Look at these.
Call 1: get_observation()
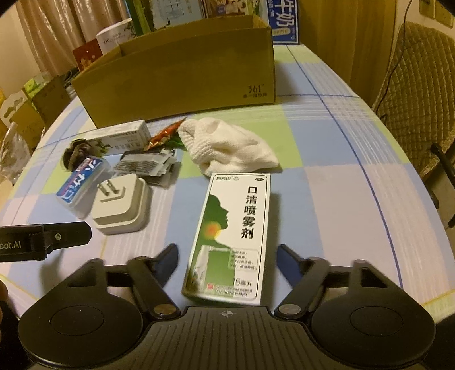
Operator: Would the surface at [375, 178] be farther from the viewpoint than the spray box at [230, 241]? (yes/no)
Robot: Yes.
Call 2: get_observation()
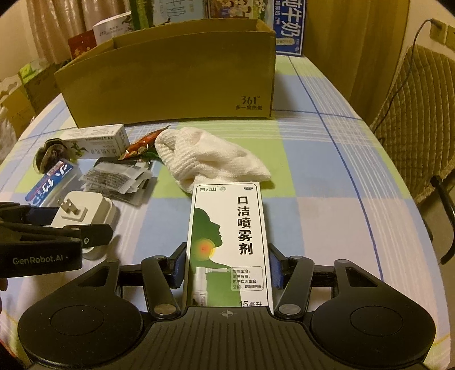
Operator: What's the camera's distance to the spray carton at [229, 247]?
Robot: 5.0in.
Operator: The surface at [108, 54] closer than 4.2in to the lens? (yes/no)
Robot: No.
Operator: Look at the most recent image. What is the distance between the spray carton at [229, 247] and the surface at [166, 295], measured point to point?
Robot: 2.5in.
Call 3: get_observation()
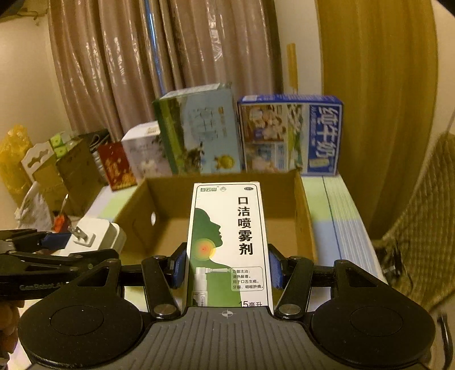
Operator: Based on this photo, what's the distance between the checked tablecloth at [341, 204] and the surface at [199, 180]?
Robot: 14.1in.
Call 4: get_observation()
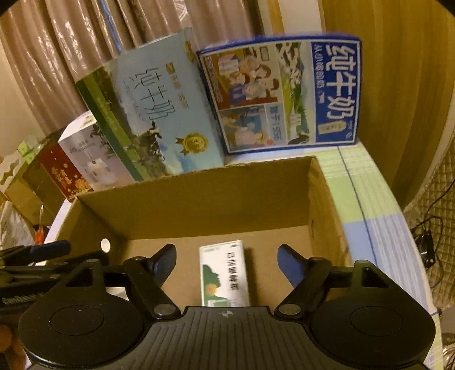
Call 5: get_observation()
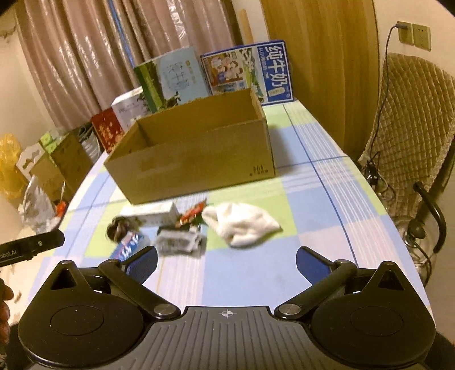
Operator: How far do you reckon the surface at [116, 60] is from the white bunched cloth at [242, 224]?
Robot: 65.6in.
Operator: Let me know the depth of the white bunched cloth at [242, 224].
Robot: 12.0in.
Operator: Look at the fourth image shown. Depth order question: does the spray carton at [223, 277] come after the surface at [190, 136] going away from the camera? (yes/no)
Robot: No.
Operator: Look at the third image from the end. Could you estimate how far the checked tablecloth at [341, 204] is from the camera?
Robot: 19.3in.
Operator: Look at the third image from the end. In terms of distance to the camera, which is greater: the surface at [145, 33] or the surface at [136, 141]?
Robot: The surface at [145, 33].
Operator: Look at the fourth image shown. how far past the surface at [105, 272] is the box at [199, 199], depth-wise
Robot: 7.3in.
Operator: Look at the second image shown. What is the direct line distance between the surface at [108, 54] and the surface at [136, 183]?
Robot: 7.4in.
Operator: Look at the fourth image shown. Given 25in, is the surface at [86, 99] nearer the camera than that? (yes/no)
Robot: Yes.
